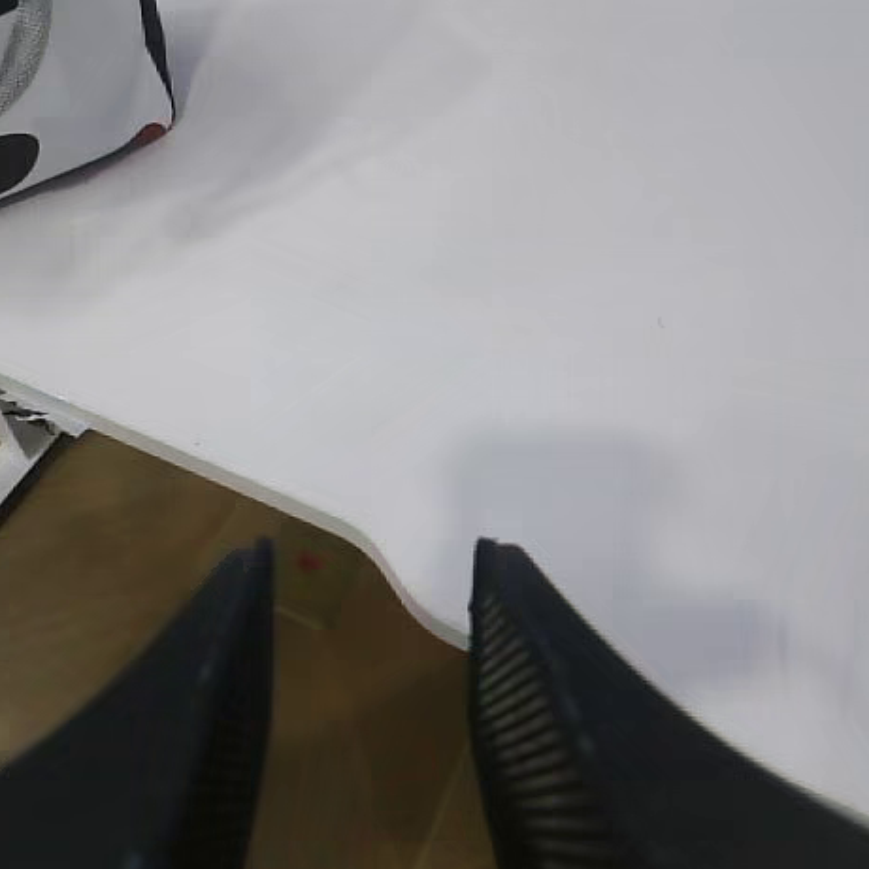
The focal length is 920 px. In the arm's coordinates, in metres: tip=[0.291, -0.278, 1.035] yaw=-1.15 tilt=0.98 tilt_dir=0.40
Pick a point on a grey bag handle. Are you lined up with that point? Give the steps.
Grey bag handle: pixel (14, 76)
Going straight down, the gripper lands at: (332, 853)
Offset right in the picture ≈ -0.150 m
Offset up in the picture ≈ 0.318 m
Picture right, in the arm's axes = (cos(yaw), sin(yaw)) = (cos(-1.15), sin(-1.15)) = (0.408, -0.913)
Picture up, in the arm's axes = (-sin(yaw), cos(yaw)) = (0.913, 0.408)
Move = offset right × picture right + offset up × picture up = -0.150 × (0.408, -0.913) + 0.318 × (0.913, 0.408) = (0.229, 0.267) m
Target = tip + move = (0.291, -0.278) + (0.229, 0.267) = (0.520, -0.011) m
Length of the move = √(0.229² + 0.267²) = 0.352 m
Lined up (within 0.02 m)? 0.352 ≥ 0.02, so no
